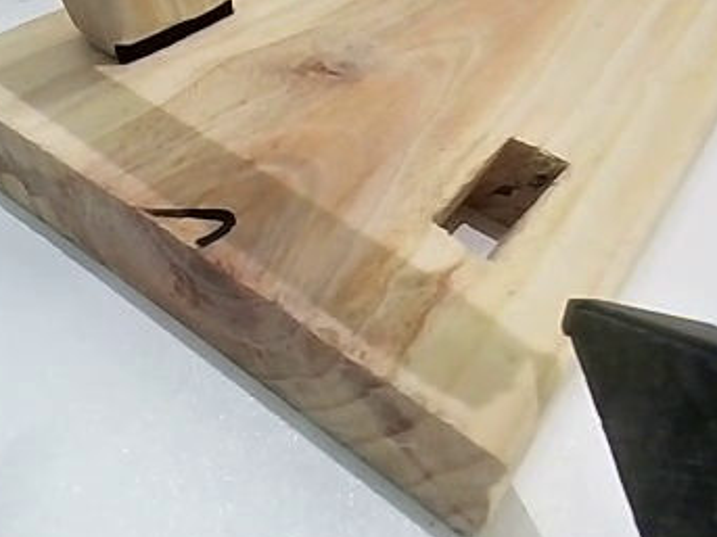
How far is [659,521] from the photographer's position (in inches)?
3.23

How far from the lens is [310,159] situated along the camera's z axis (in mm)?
129

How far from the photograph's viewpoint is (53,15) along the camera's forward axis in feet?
0.487

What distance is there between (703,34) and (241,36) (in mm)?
130

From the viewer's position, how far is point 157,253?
0.115m

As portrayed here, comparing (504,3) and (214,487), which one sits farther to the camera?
(504,3)

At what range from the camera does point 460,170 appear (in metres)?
0.135

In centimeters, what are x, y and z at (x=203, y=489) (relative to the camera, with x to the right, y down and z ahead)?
(-2.7, 3.8, 10.7)

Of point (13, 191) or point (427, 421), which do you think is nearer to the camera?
point (427, 421)

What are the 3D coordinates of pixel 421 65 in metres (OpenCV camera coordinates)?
(0.015, -0.050, 0.159)

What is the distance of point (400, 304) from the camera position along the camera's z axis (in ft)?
0.357

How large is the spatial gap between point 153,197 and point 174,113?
0.026m

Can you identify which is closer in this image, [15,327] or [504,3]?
[15,327]

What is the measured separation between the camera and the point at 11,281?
0.408 ft

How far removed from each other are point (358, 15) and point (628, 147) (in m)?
0.075

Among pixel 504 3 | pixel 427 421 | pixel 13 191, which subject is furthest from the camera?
pixel 504 3

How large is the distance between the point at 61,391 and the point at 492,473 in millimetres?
76

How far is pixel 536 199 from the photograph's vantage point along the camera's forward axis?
0.475 ft

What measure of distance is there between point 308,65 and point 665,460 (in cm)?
11.1

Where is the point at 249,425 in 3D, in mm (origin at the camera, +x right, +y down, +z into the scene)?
(-20, 29, 117)

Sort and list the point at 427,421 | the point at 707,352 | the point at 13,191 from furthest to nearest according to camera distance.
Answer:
the point at 13,191 → the point at 427,421 → the point at 707,352

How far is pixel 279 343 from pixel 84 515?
43 mm

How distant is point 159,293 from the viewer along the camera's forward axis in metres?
0.124
